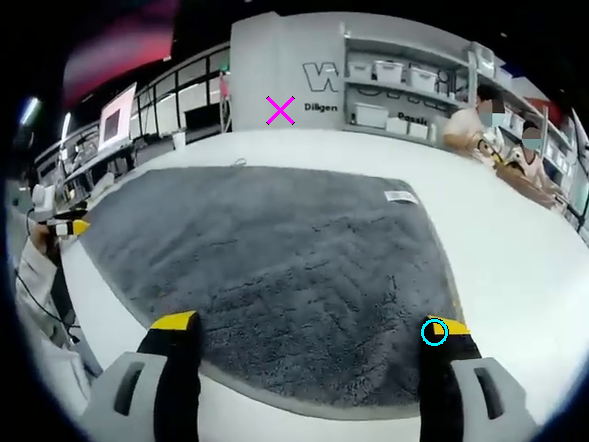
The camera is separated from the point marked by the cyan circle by 75 millimeters.
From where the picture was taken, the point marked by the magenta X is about 2469 millimeters away.
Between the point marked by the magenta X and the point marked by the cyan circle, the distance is 3020 millimeters.
